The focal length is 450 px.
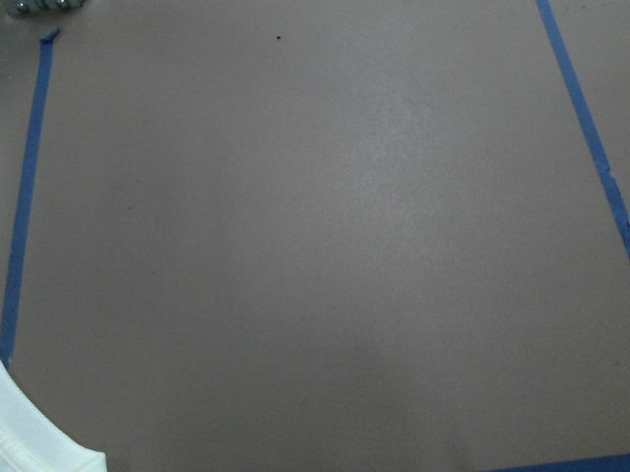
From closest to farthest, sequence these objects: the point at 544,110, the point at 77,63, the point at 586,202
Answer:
the point at 586,202
the point at 544,110
the point at 77,63

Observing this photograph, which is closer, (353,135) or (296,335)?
(296,335)

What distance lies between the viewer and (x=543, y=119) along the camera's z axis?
32.7 cm

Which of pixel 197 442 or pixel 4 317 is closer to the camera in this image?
pixel 197 442

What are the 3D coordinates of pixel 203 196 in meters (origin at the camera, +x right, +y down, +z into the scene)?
(-0.077, -0.026, 0.312)

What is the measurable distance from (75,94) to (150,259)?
6.00 inches

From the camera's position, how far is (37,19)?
375 millimetres

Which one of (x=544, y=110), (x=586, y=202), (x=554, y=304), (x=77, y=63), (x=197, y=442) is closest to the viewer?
(x=197, y=442)

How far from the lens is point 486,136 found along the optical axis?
1.063 feet

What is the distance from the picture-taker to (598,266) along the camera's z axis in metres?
0.287

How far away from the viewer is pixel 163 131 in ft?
1.090

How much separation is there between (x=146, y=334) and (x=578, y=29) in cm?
39.0

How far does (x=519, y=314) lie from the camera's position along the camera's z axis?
0.909 ft

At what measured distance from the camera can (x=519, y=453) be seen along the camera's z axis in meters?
0.249

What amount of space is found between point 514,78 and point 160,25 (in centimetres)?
28.2

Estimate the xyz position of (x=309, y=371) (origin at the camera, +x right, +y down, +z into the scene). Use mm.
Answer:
(-4, 81, 268)

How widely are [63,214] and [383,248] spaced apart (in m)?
0.217

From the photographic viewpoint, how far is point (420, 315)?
0.914ft

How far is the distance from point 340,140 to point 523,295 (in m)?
0.159

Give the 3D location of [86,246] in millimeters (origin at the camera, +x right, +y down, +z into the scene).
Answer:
(-152, 8, 301)

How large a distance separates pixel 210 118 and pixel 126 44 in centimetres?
10.3

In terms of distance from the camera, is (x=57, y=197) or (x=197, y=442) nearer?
(x=197, y=442)

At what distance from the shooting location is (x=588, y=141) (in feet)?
1.050
